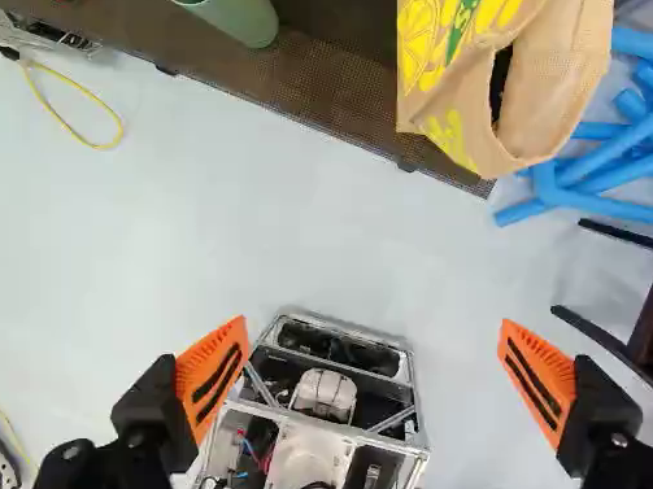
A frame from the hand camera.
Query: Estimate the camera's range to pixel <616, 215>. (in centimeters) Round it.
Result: around 85 cm
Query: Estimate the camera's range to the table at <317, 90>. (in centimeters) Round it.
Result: around 49 cm
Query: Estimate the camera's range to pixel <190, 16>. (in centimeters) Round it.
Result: around 50 cm
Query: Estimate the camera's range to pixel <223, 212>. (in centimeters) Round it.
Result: around 126 cm
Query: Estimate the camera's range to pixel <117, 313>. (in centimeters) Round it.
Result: around 143 cm
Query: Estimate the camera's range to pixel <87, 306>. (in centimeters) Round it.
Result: around 145 cm
